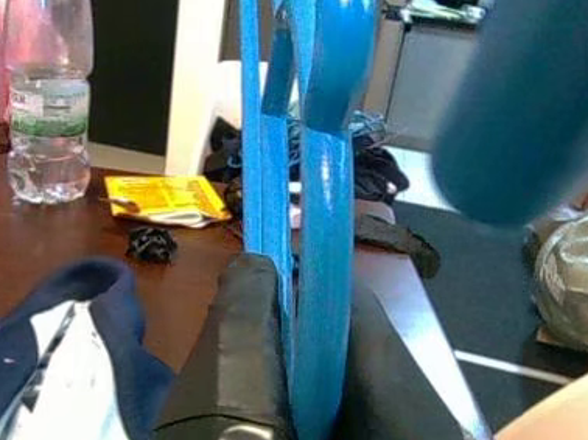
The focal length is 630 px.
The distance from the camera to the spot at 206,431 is 0.062 m.
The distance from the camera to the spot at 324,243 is 0.065 m.
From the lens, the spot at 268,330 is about 0.076 m away.
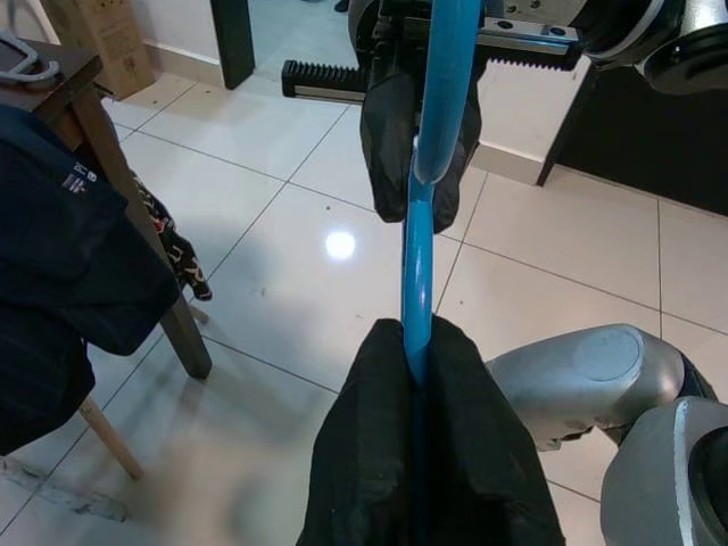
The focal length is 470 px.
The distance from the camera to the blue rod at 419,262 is 0.093 m.
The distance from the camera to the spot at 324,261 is 1.204 m.
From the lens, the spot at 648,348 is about 0.365 m away.
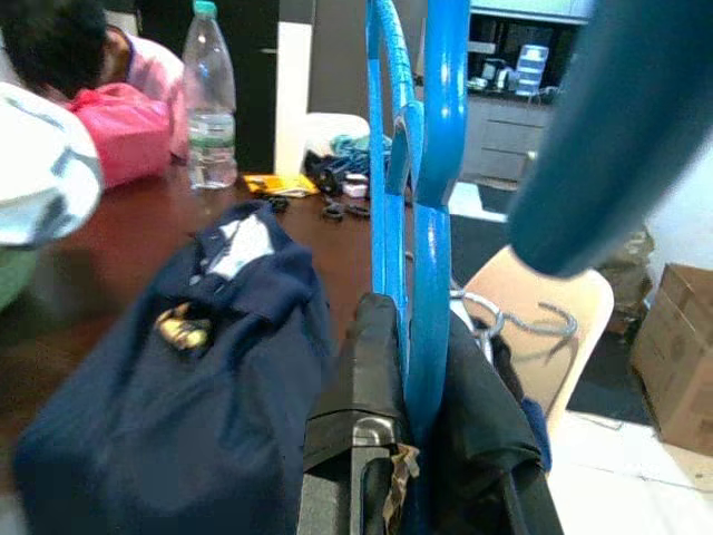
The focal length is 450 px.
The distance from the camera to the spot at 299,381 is 0.305 m.
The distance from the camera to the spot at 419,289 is 0.067 m.
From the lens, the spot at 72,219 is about 0.309 m away.
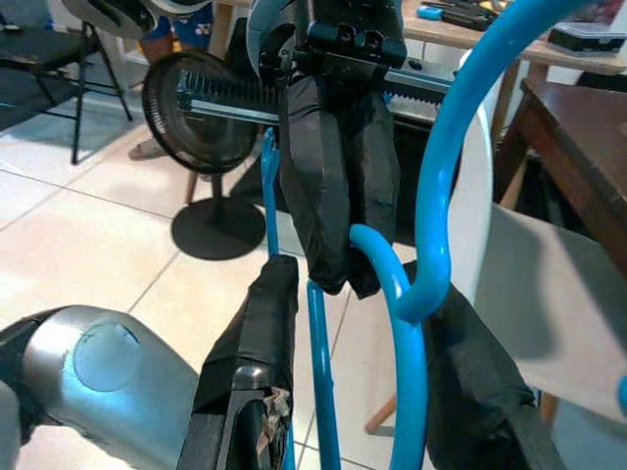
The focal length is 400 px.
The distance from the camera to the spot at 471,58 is 0.060 m.
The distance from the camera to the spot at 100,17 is 0.201 m.
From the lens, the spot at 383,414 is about 0.870 m away.
